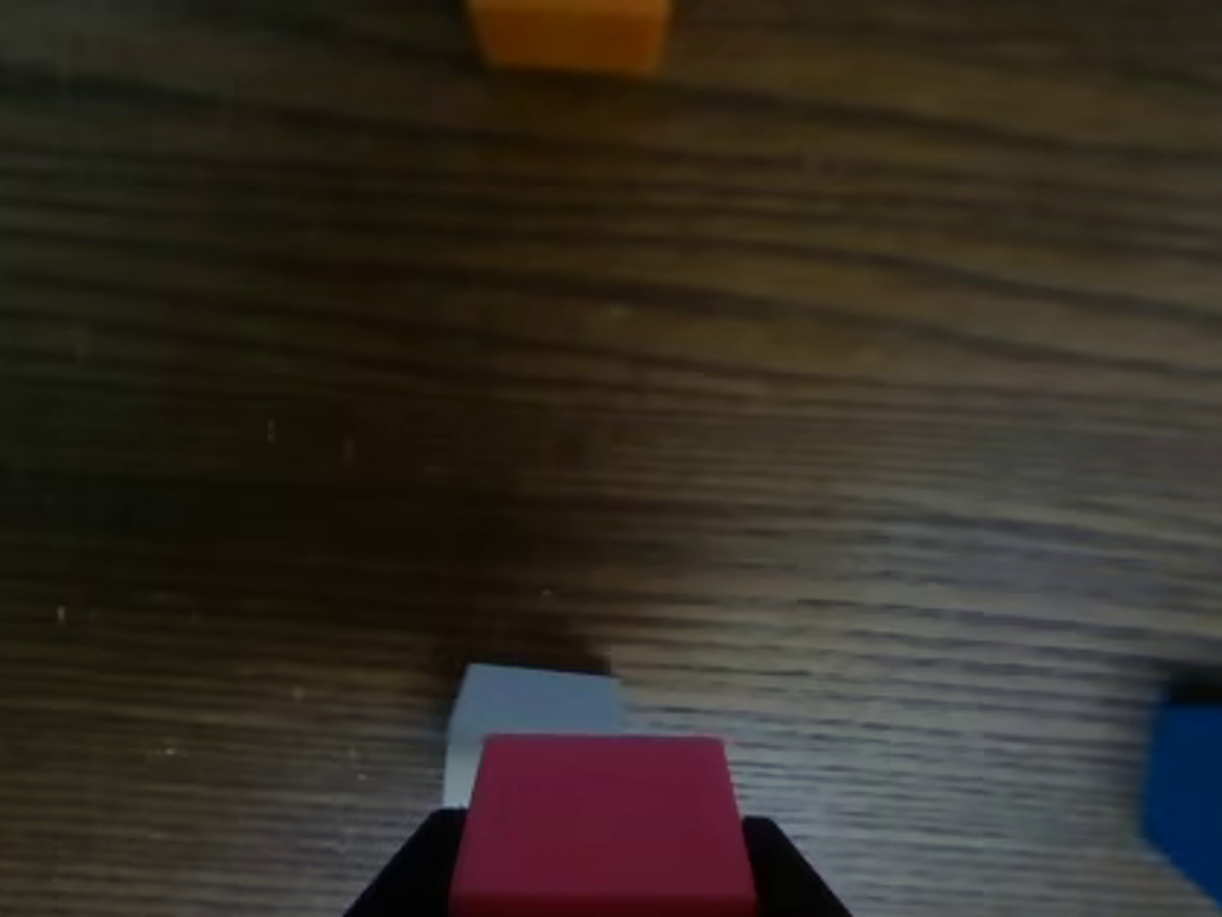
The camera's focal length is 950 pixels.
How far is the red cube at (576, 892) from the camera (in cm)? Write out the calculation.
Real span ≈ 2.5 cm
Edge pixels: (452, 892), (752, 892)
Apparent span = 752 - 452 = 300 px
Distance from the camera = focal length × real span / apparent span = 950 × 2.5 / 300 = 7.9 cm
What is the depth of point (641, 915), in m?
0.076
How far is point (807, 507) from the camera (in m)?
0.160
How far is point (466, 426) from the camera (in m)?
0.156
